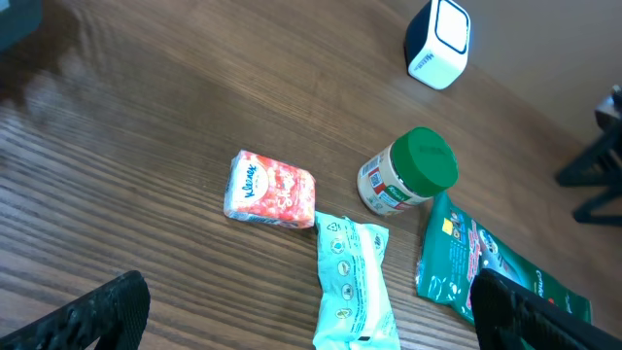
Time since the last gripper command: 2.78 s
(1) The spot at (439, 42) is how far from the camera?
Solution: 0.485 m
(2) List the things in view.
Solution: In view are a red and white pack, a white container with a green lid, a light teal packet, a dark green packet, a white and dark blue block-like object, a blue-grey object at the top left corner, a black object at the right edge, and two dark gripper fingers on a wooden surface.
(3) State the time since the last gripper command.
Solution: The time since the last gripper command is 2.78 s.
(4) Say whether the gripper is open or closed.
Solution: Open.
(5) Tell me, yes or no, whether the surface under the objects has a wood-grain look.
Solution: Yes, the surface has a wood-grain look.
